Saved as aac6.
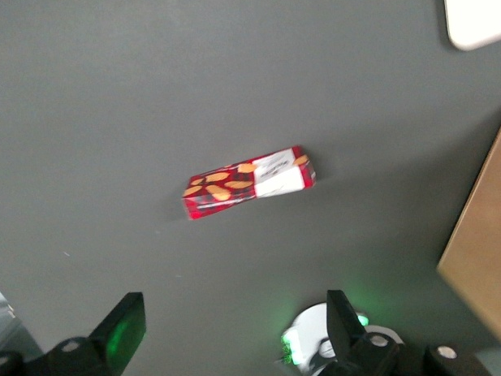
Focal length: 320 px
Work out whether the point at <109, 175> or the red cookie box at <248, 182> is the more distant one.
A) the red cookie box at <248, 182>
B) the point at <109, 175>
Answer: B) the point at <109, 175>
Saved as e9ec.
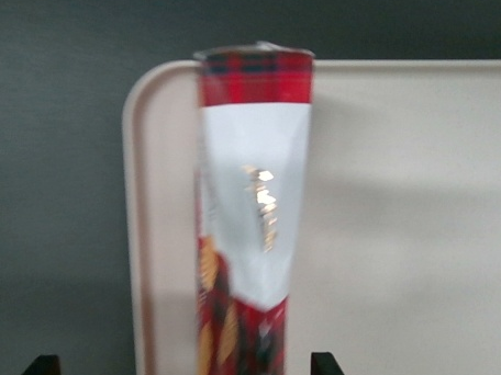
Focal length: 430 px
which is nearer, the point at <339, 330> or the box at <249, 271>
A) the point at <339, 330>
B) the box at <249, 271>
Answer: B) the box at <249, 271>
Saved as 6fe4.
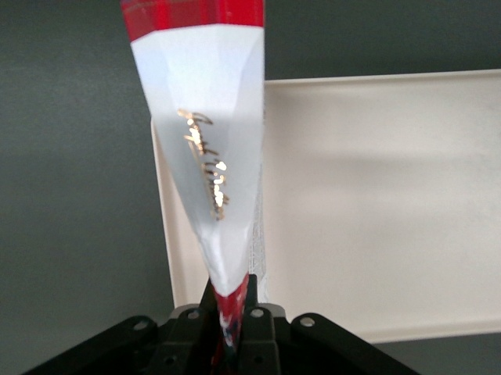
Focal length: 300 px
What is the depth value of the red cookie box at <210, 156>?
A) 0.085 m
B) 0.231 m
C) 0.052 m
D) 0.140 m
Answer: A) 0.085 m
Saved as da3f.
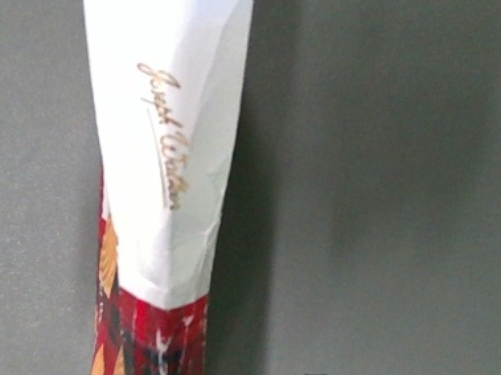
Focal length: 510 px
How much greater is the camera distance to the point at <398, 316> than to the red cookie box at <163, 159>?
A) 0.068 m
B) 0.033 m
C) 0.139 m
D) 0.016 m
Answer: C) 0.139 m
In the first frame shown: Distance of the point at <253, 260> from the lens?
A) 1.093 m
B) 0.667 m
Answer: B) 0.667 m
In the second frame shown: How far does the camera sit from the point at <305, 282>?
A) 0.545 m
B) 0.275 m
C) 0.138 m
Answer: B) 0.275 m
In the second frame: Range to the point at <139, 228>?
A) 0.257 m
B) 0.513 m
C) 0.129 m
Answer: A) 0.257 m
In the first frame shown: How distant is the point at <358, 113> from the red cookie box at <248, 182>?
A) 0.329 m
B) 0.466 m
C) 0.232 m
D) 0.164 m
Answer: C) 0.232 m
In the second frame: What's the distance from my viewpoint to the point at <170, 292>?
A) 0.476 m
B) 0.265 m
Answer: B) 0.265 m
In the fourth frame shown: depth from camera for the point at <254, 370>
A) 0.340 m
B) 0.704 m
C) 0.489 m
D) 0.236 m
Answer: D) 0.236 m
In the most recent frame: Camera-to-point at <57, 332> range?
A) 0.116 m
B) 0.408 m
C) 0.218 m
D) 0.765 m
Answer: C) 0.218 m
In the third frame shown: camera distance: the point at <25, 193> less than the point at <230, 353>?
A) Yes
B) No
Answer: B) No
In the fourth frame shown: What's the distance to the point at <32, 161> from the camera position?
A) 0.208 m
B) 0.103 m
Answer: A) 0.208 m
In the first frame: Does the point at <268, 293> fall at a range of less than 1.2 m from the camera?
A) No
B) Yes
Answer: B) Yes
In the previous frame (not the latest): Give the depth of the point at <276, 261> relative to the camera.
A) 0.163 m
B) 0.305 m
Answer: B) 0.305 m
